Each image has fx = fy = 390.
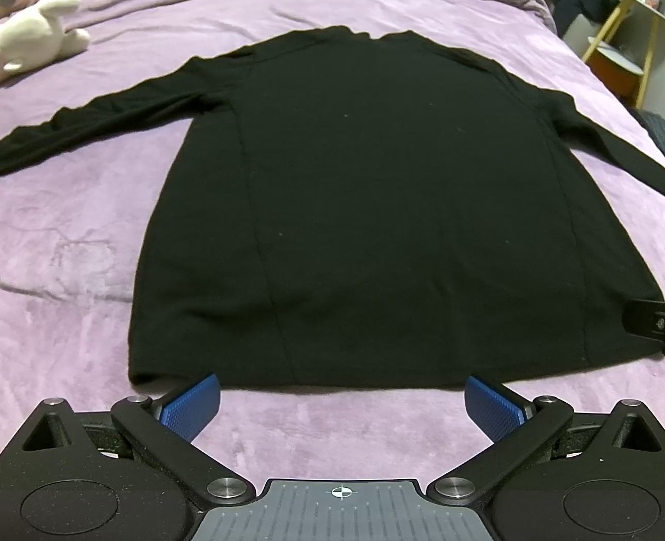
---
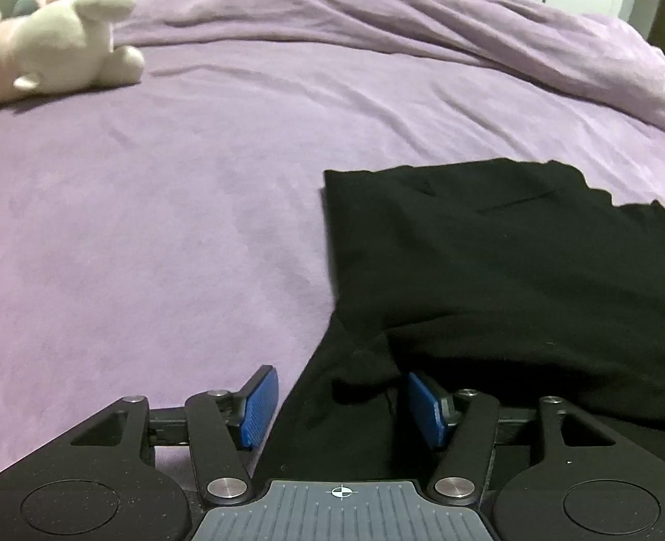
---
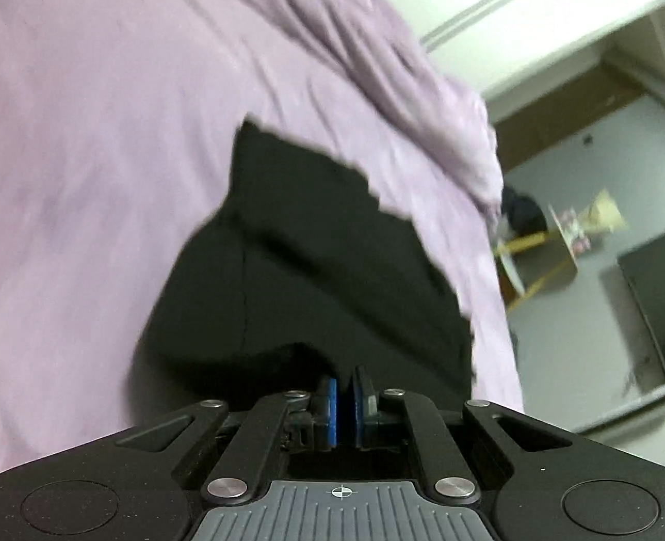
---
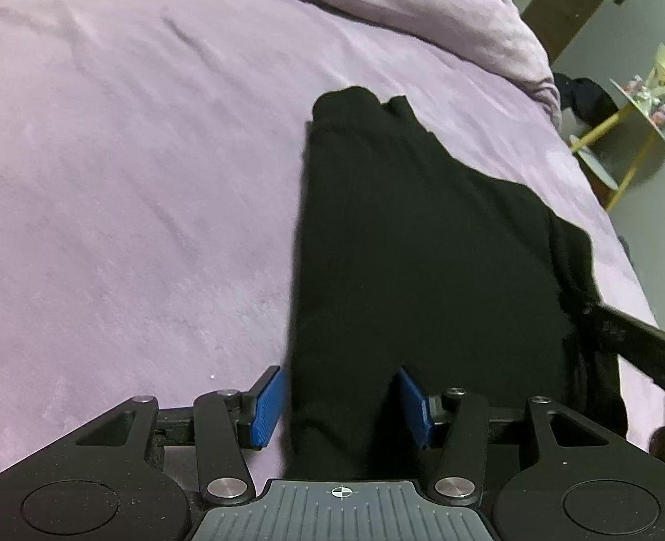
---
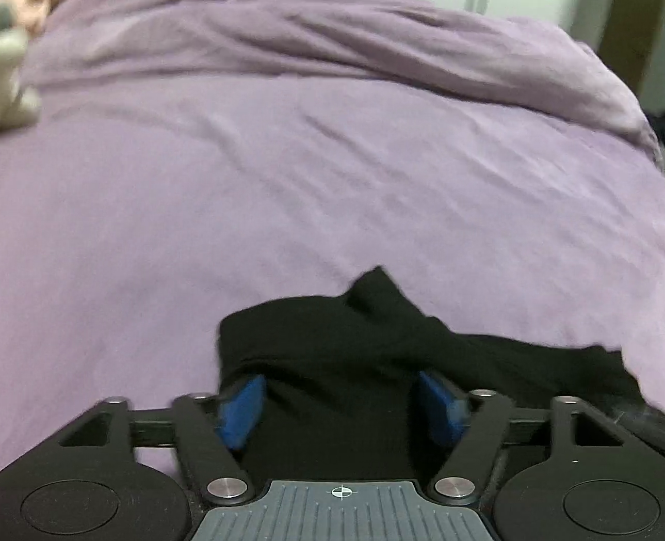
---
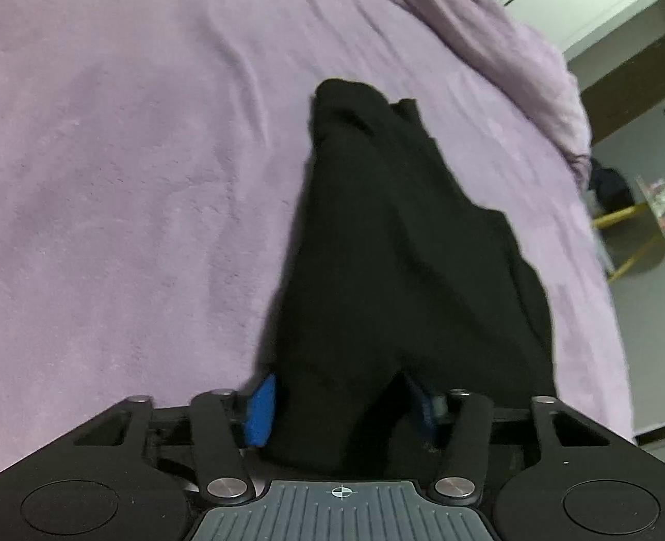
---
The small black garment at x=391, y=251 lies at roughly 18.2 cm from the camera.
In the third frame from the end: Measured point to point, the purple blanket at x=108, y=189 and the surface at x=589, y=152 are 214.9 cm apart.
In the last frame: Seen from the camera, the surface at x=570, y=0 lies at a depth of 134.3 cm.
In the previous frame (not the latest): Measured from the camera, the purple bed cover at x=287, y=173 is 30.6 cm away.
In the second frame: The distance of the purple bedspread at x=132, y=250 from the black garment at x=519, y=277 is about 21.4 cm.
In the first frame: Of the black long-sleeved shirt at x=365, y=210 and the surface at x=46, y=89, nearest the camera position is the black long-sleeved shirt at x=365, y=210.
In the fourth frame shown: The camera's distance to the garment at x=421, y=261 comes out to 20.0 cm.
